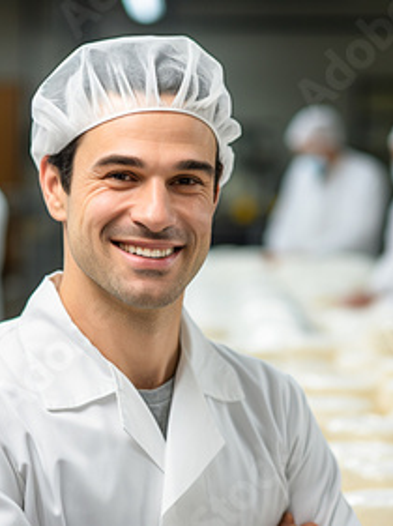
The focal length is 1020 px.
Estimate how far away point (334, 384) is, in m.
2.165
